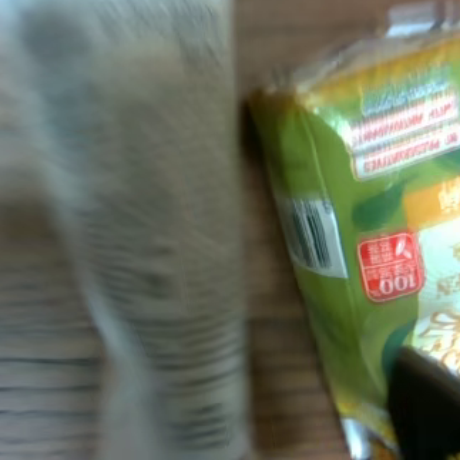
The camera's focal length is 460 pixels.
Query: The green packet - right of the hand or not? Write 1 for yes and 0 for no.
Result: 1
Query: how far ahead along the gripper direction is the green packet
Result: 2.7 centimetres
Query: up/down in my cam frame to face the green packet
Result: up
